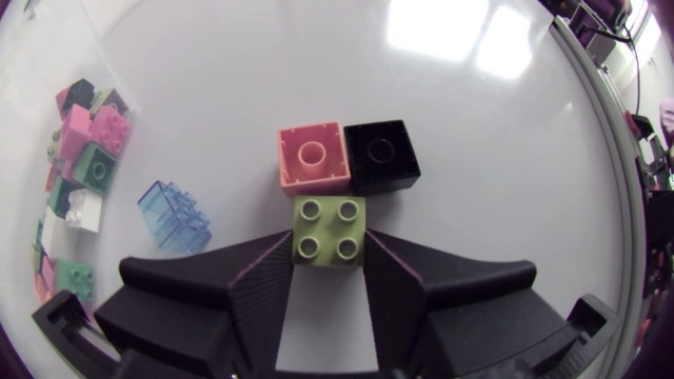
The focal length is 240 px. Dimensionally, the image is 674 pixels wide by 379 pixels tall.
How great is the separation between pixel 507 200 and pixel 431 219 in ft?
0.191

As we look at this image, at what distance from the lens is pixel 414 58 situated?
16.7cm

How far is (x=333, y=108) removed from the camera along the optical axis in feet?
0.488

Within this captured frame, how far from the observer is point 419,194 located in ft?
0.409

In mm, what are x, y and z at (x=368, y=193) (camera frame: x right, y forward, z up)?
(20, 117, -11)

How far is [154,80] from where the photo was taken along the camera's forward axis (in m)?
0.178

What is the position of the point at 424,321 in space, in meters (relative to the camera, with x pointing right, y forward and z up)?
(0.019, 0.037, -0.029)

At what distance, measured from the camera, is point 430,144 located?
0.447 ft

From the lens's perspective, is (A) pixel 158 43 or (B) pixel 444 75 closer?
(B) pixel 444 75

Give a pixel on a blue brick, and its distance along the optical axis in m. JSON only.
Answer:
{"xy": [174, 216], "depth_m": 0.095}

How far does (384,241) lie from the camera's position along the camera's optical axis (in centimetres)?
8.0

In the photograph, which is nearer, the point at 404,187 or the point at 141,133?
the point at 404,187

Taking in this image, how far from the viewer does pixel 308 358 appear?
0.307 ft

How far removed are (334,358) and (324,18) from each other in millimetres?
258

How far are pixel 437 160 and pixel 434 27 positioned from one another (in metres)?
0.149

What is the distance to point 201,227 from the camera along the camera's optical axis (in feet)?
0.366

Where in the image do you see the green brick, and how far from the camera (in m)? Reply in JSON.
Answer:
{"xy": [329, 230], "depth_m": 0.102}

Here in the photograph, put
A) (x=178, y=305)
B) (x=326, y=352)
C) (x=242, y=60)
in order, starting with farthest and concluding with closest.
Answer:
(x=242, y=60) > (x=326, y=352) > (x=178, y=305)

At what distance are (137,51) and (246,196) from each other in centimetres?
28.2
